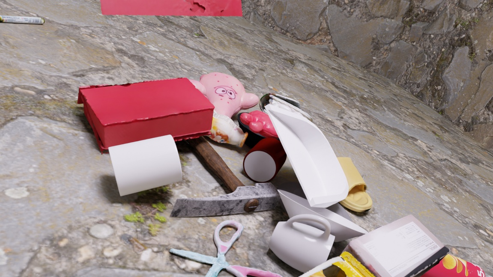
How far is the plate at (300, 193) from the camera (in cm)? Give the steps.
Endpoints: (276, 185), (350, 218)
Actual size ≈ 16.8 cm
Apparent size = √((350 − 276)² + (218 − 185)²) = 81 px
Focal length ≈ 390 px
Depth = focal length × actual size ÷ apparent size = 390 × 16.8 ÷ 81 = 80.9 cm
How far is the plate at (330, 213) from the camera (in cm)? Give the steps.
Endpoints: (278, 189), (363, 234)
Actual size ≈ 17.0 cm
Apparent size = √((363 − 278)² + (234 − 189)²) = 96 px
Depth = focal length × actual size ÷ apparent size = 390 × 17.0 ÷ 96 = 69.1 cm
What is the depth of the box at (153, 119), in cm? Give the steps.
Endpoints: (87, 121), (212, 104)
Actual size ≈ 26.5 cm
Apparent size = √((212 − 87)² + (121 − 104)²) = 126 px
Depth = focal length × actual size ÷ apparent size = 390 × 26.5 ÷ 126 = 82.0 cm
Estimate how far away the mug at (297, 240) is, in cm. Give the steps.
Endpoints: (269, 242), (334, 242)
Actual size ≈ 10.0 cm
Apparent size = 334 − 269 = 65 px
Depth = focal length × actual size ÷ apparent size = 390 × 10.0 ÷ 65 = 60.0 cm
